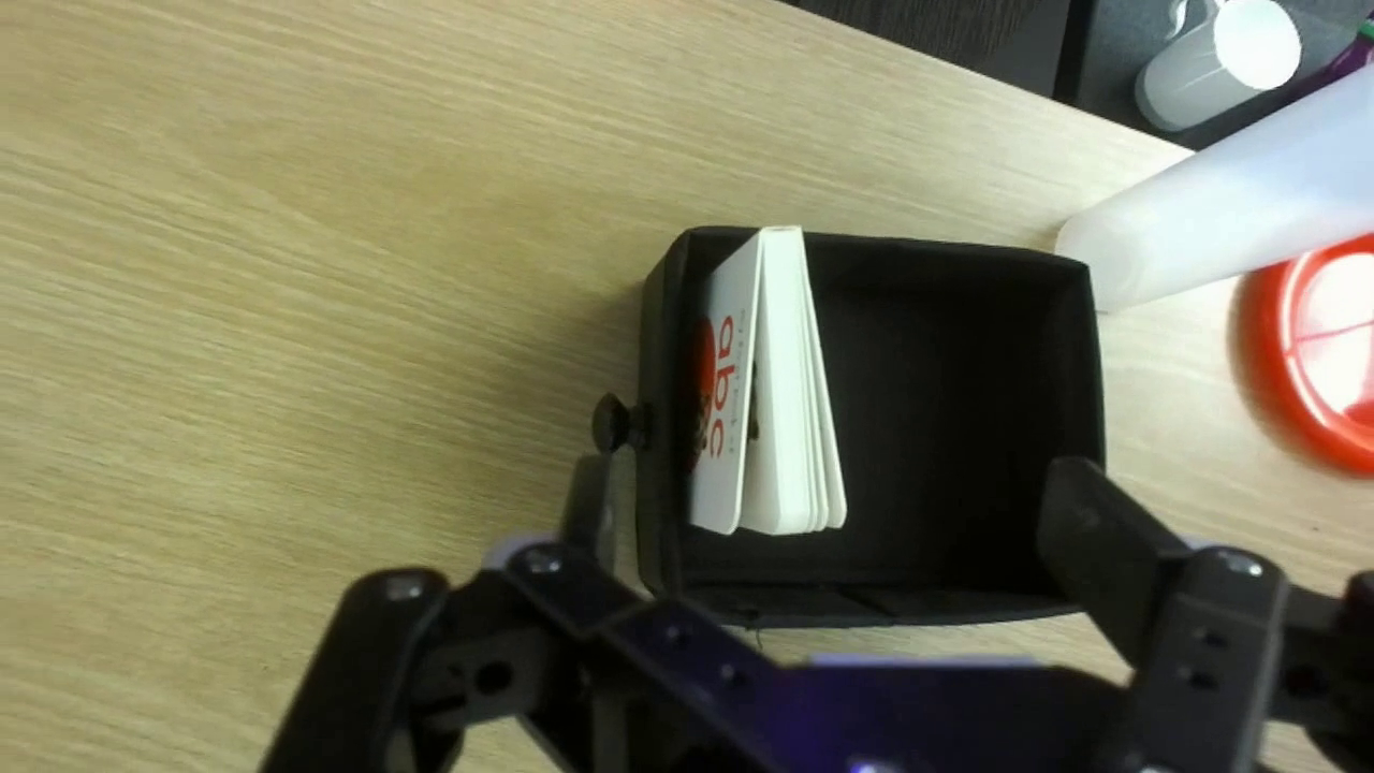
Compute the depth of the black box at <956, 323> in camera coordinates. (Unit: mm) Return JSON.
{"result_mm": 360}
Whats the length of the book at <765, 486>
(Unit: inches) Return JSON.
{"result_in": 3.4}
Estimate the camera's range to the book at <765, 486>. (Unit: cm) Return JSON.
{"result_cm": 23.3}
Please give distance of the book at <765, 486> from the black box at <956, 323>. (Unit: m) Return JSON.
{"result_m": 0.172}
